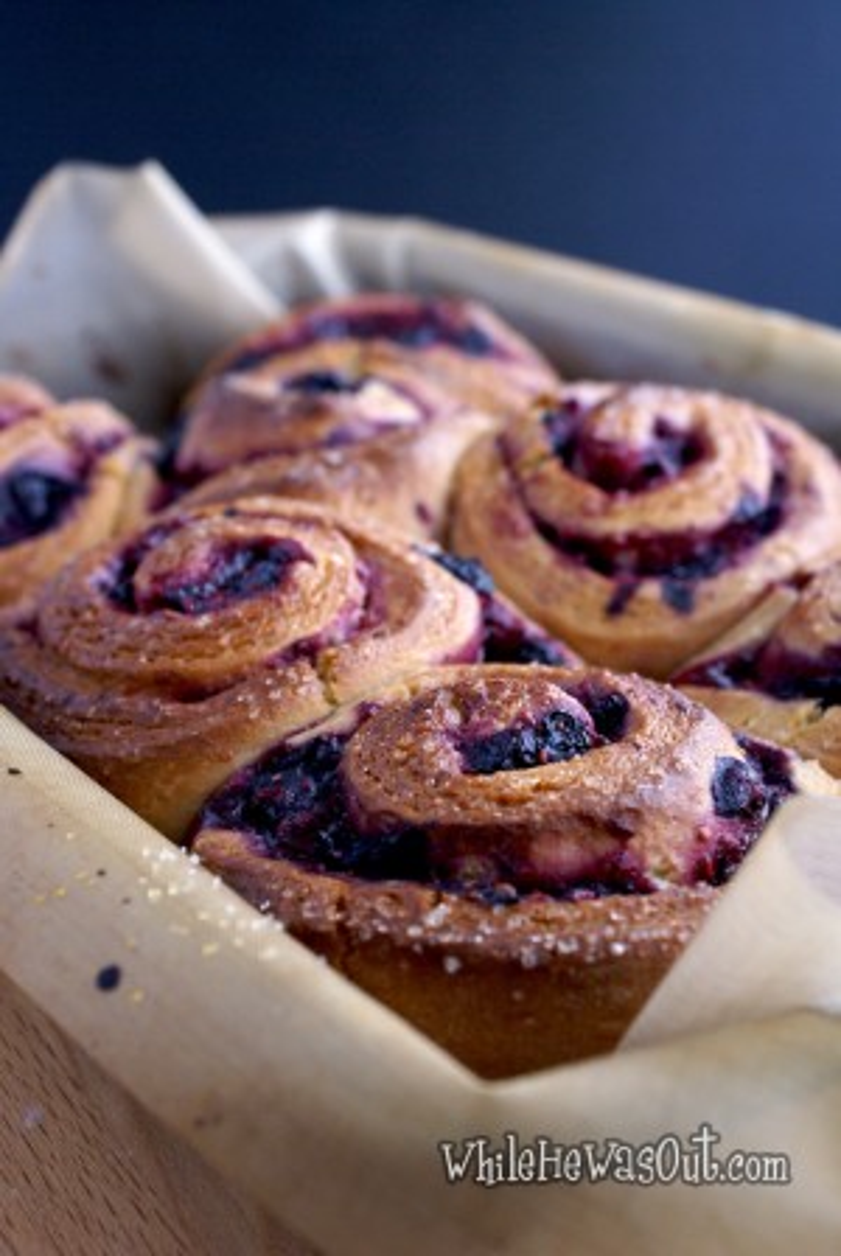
(1) Where along the depth axis is the blueberry swirl bun at (354, 379), counting from the camera in centimetres?
Solution: 49.8
